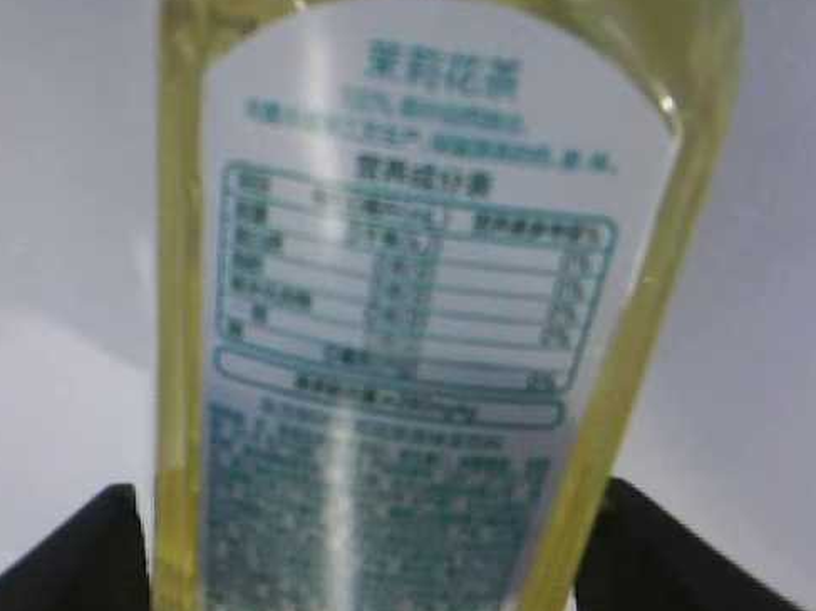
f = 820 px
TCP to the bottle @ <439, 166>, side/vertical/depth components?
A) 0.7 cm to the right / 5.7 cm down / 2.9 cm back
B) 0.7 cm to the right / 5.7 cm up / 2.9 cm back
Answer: B
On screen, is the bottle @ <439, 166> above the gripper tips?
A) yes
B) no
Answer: A
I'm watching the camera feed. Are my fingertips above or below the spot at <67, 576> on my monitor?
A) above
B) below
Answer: A
